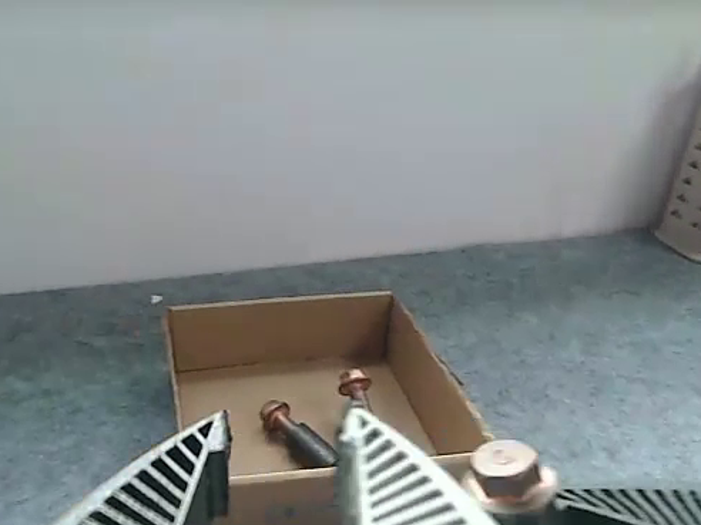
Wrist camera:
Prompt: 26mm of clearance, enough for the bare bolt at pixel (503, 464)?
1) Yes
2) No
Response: 1

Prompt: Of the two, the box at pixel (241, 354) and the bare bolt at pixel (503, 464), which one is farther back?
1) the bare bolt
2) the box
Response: 2

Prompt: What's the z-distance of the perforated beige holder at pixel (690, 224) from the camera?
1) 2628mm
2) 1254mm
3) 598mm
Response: 3

